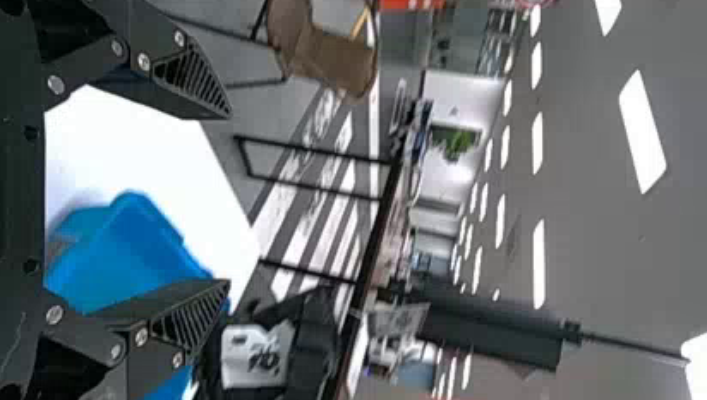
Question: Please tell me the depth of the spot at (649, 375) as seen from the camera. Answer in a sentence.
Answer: In camera coordinates, the spot at (649, 375) has a depth of 251.3 centimeters.

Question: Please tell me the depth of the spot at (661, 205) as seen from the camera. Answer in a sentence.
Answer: In camera coordinates, the spot at (661, 205) has a depth of 276.8 centimeters.

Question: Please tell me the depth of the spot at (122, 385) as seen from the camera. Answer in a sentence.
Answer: In camera coordinates, the spot at (122, 385) has a depth of 12.0 centimeters.

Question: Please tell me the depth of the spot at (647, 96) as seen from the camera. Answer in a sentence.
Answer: In camera coordinates, the spot at (647, 96) has a depth of 321.9 centimeters.

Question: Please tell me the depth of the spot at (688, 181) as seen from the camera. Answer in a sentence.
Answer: In camera coordinates, the spot at (688, 181) has a depth of 251.7 centimeters.

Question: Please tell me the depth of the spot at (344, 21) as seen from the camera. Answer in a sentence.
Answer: In camera coordinates, the spot at (344, 21) has a depth of 363.0 centimeters.

